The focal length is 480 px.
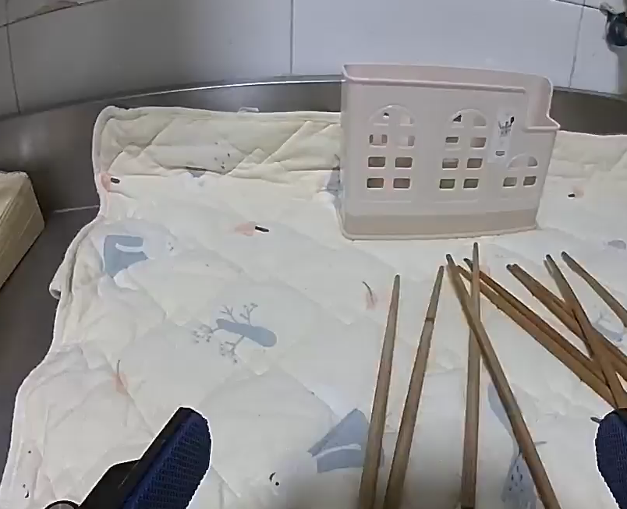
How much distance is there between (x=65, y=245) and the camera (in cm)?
45.7

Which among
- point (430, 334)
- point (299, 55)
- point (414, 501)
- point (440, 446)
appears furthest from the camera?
point (299, 55)

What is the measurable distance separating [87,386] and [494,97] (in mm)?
366

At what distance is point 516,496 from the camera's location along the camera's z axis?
0.687 feet

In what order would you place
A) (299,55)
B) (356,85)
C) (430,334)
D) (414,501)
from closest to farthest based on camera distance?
(414,501), (430,334), (356,85), (299,55)

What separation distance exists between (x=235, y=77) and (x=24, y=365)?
1.135 ft

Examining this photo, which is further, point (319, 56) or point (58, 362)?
point (319, 56)

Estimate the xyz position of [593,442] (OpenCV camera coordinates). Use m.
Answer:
(0.160, 0.110, 0.229)

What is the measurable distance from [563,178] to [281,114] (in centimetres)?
33.0

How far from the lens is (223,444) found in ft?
0.825

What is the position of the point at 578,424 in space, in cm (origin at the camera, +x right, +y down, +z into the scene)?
(15.5, 10.2, 24.2)

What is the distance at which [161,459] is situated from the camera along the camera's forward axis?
8.7 centimetres

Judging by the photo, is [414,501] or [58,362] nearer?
[414,501]

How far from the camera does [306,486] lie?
0.747 feet

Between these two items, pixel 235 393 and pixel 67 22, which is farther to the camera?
pixel 67 22

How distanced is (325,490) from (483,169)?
0.292 metres

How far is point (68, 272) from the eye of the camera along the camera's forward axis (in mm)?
355

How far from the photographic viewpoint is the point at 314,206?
473mm

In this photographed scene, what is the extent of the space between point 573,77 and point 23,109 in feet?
2.163

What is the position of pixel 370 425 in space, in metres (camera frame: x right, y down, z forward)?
(0.030, 0.097, 0.259)

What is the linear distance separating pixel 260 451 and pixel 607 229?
407 millimetres

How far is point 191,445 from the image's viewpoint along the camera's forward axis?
0.325ft

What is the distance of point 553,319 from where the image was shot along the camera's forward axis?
0.324 meters
